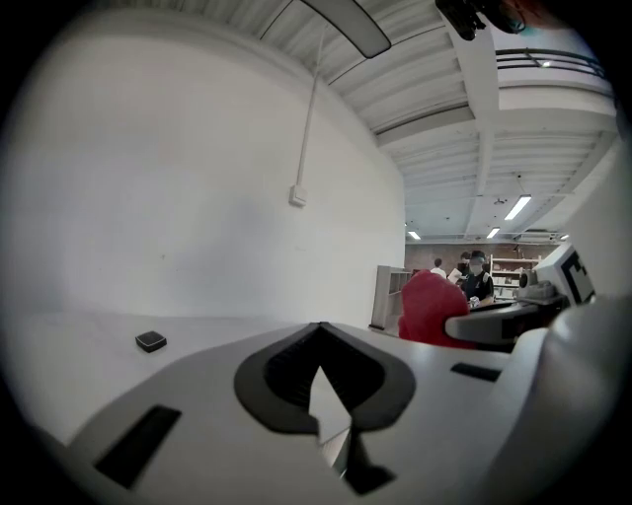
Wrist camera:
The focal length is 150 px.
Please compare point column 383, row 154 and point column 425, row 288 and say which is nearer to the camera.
point column 425, row 288
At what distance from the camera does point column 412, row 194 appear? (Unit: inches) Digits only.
98.4
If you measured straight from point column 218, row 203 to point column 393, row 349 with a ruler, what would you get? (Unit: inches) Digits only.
25.2
